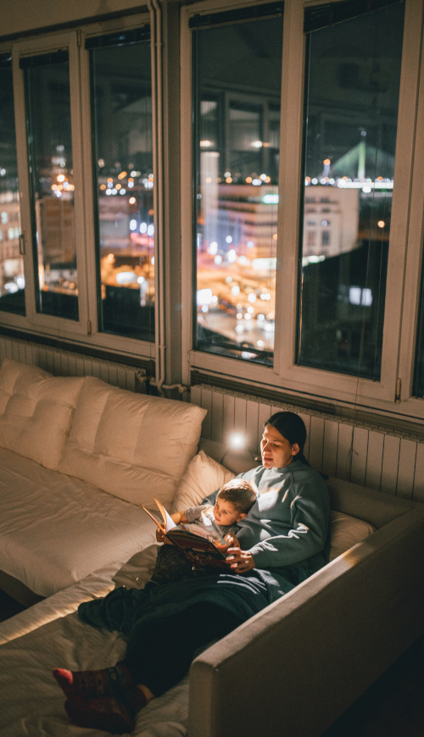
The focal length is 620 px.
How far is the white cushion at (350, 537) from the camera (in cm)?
225.0
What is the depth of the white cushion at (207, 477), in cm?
268.4
